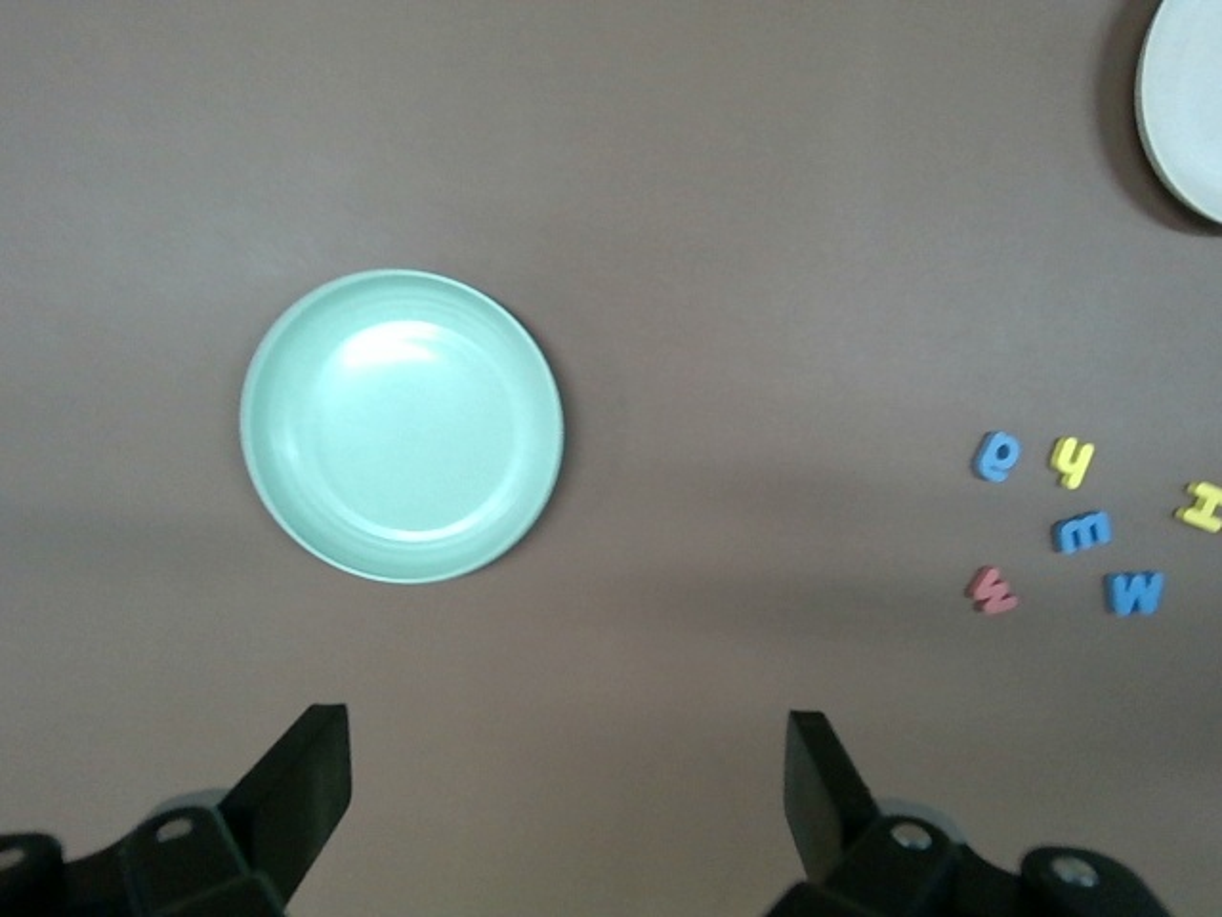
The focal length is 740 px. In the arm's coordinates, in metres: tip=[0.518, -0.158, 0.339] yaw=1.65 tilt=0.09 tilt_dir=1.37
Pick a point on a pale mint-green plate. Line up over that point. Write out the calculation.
Pale mint-green plate: pixel (405, 425)
Spot straight below the gripper: (558, 501)
Gap right in the image ≈ -0.099 m
Gap up in the image ≈ 0.056 m
Image right, in the arm's axes = (cos(yaw), sin(yaw)) = (cos(1.65), sin(1.65)) = (-0.079, 0.997)
Image up, in the arm's axes = (-sin(yaw), cos(yaw)) = (-0.997, -0.079)
Move = gap right × image right + gap up × image up = -0.099 × (-0.079, 0.997) + 0.056 × (-0.997, -0.079) = (-0.048, -0.103) m
New position = tip + move = (0.518, -0.158) + (-0.048, -0.103) = (0.470, -0.261) m
Length of the move = √((-0.048)² + (-0.103)²) = 0.114 m
Lined up already (within 0.02 m)? 0.114 ≥ 0.02, so no
